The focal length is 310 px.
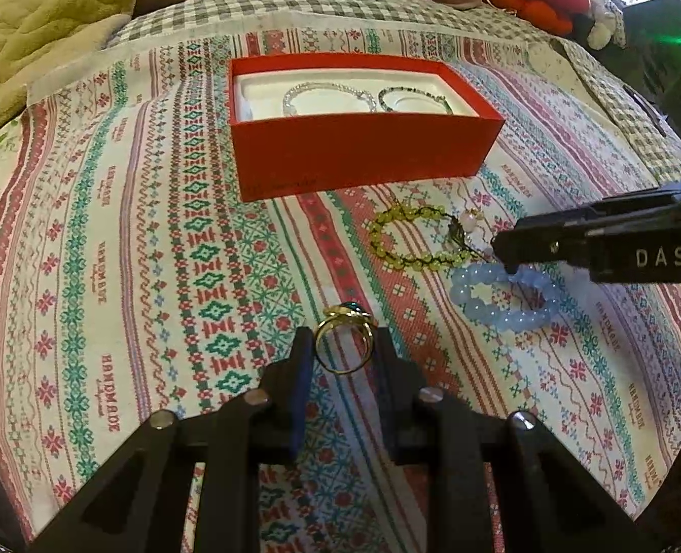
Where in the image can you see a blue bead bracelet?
(506,300)

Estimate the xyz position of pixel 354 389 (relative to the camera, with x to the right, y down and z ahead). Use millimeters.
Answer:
(6, 52, 137)

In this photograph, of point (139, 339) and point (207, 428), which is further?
point (139, 339)

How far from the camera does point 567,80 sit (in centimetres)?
37.5

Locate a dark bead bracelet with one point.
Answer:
(415, 98)

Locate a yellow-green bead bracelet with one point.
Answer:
[417, 240]

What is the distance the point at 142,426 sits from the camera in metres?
0.06

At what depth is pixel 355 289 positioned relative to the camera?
16.1cm

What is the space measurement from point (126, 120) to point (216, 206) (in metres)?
0.15

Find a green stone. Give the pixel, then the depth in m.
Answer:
(345, 346), 0.147 m

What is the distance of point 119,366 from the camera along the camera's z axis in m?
0.12

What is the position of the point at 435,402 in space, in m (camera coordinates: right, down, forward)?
(0.024, 0.032, 0.072)

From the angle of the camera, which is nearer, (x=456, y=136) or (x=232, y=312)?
(x=232, y=312)

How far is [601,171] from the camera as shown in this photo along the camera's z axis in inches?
10.31

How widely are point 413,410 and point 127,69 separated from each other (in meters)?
0.39

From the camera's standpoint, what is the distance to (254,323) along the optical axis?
144mm

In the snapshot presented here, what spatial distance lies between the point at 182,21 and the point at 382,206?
0.36 meters

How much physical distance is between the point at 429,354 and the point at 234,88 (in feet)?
0.65

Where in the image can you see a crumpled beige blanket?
(25, 16)

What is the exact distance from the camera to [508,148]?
0.24 meters

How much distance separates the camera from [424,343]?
153 mm

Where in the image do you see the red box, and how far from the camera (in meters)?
(354, 153), 0.171 meters
